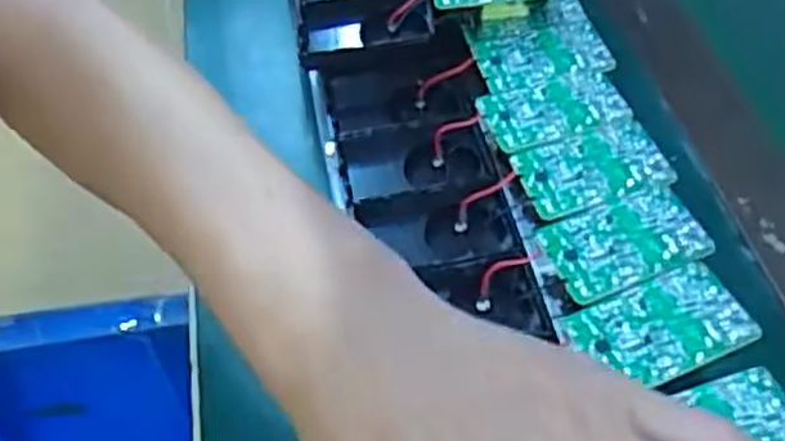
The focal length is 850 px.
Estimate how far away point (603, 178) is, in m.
0.38
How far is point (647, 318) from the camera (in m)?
0.32
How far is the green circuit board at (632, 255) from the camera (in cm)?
35.0
